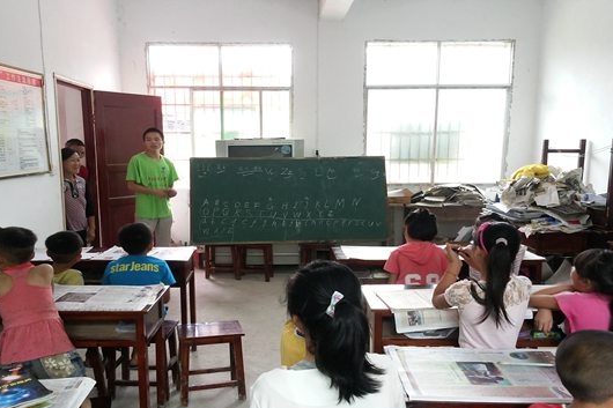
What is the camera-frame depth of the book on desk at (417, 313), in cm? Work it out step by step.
Edges: (376, 291), (458, 326)
Actual span across the view ~ 32.6 cm
Span in the image = sqrt((458 - 376)**2 + (326 - 291)**2) = 89 px
Focal length ~ 520 px
Depth = focal length * actual span / span in the image = 520 * 32.6 / 89 = 190.5 cm
